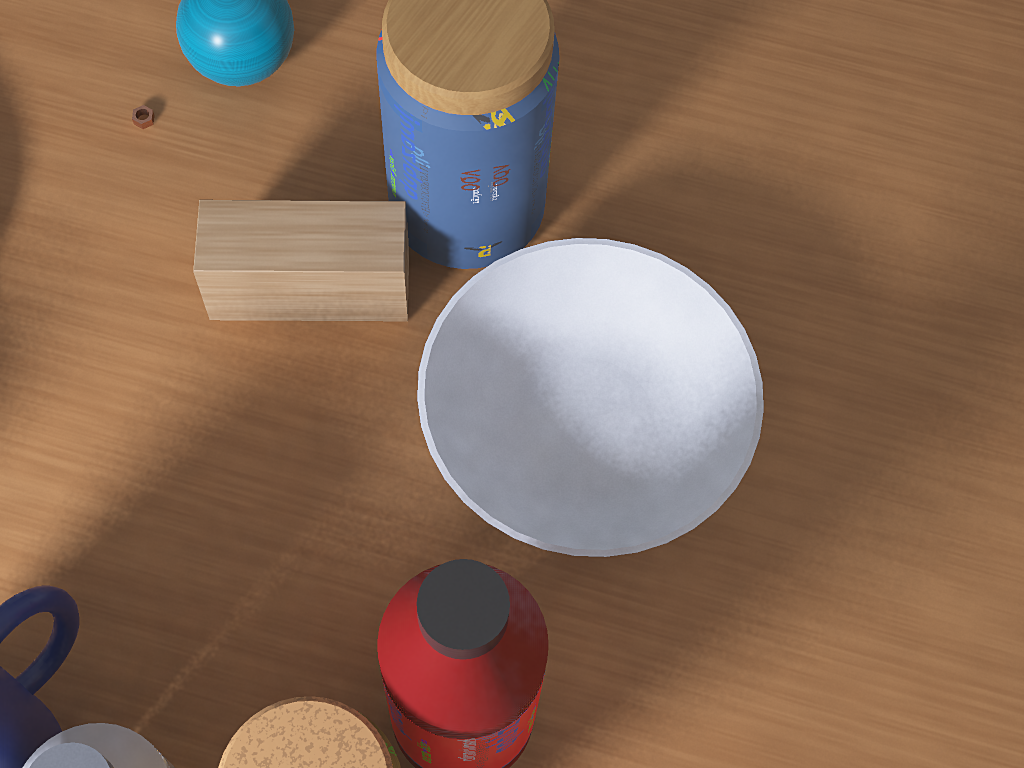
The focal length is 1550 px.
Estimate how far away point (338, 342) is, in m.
0.721
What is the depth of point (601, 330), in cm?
71.9
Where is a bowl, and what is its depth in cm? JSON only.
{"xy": [590, 397], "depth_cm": 70.9}
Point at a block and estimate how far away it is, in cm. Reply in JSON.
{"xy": [303, 260], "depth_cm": 68.1}
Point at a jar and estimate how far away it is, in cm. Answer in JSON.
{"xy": [468, 122], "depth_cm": 62.2}
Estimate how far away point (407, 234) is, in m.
0.717
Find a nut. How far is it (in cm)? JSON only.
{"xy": [140, 112], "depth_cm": 76.5}
